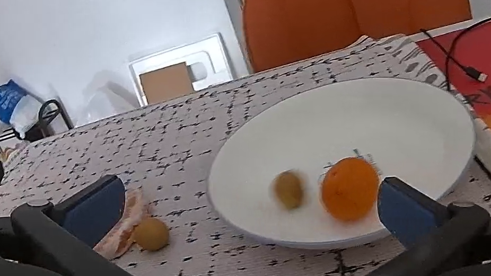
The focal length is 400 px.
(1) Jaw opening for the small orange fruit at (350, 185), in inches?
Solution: That'd be about 1.7 in.
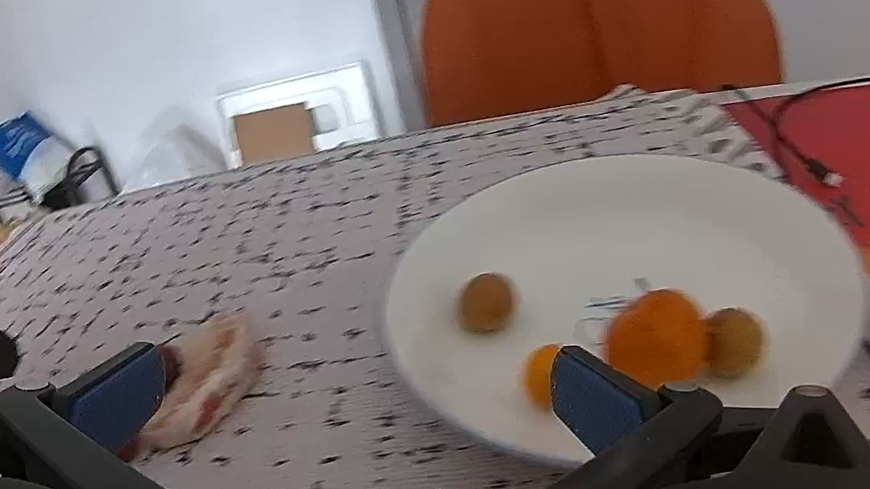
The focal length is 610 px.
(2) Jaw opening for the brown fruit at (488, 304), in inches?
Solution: That'd be about 1.0 in.
